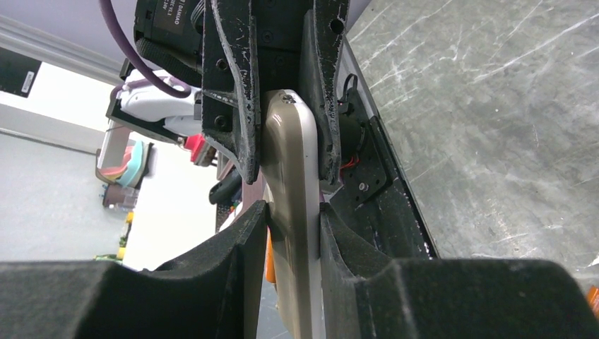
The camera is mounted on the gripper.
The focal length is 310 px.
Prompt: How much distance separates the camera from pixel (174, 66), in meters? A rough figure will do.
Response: around 0.24 meters

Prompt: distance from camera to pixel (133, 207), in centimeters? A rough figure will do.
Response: around 269 centimeters

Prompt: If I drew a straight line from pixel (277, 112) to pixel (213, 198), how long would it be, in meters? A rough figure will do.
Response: around 0.75 meters

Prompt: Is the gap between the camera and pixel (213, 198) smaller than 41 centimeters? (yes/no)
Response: no

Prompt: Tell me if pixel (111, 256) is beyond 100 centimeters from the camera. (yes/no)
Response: yes

